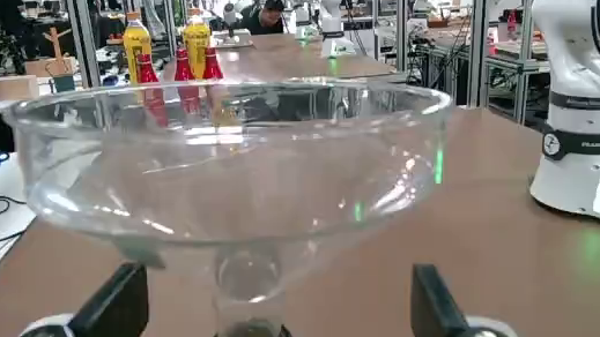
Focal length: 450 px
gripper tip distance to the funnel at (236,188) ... 0.069 m.
